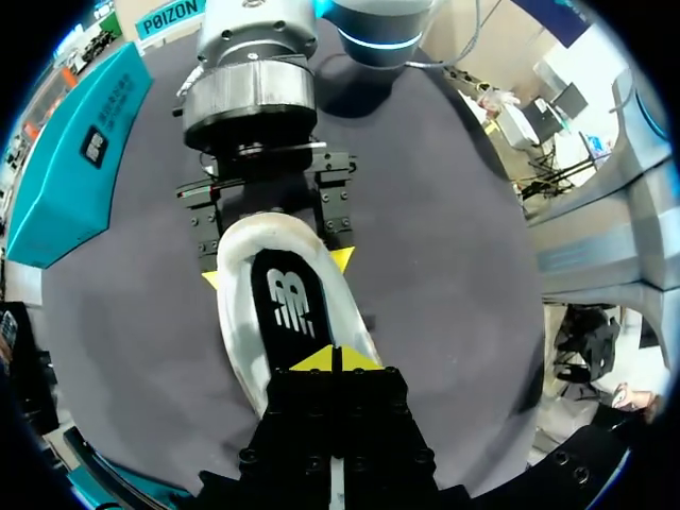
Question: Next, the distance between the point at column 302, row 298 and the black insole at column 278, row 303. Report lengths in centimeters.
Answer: 1.9 centimetres.

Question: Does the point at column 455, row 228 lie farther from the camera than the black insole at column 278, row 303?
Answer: Yes.

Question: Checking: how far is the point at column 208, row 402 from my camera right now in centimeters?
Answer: 17.8 centimetres.

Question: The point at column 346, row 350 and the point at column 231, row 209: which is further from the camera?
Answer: The point at column 231, row 209.

